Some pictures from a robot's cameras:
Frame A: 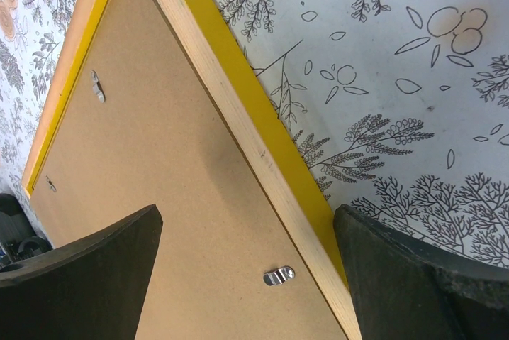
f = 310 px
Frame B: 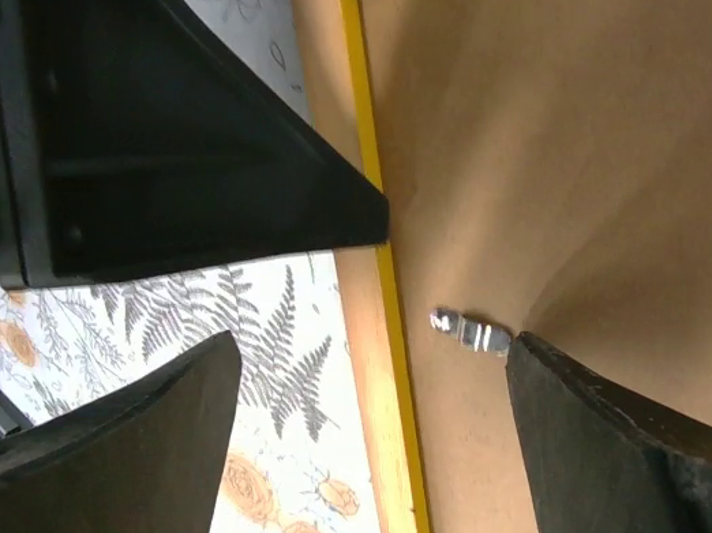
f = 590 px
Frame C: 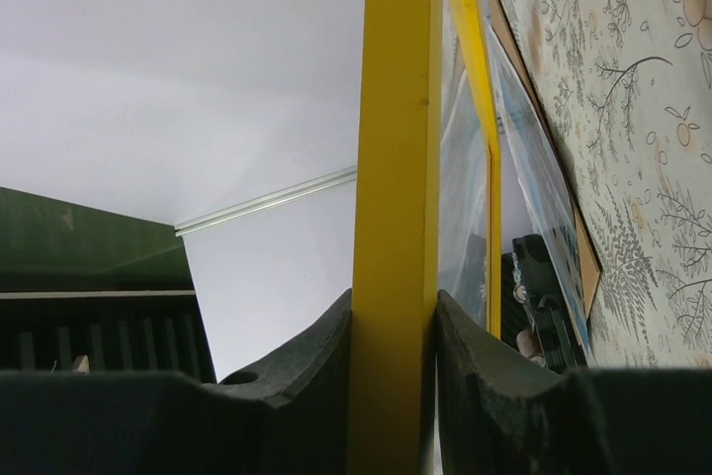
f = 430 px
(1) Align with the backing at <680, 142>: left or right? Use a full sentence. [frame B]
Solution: In the photo, the backing at <680, 142> is found to the right of the gripper.
